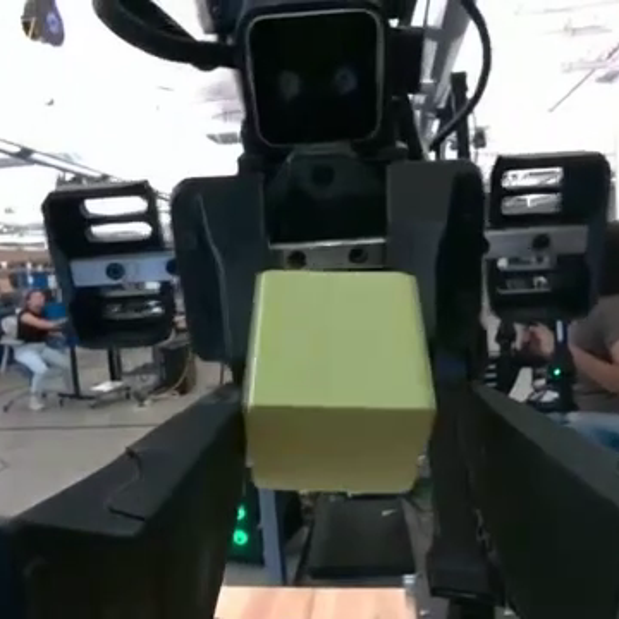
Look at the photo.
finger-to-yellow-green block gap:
0.3 inches
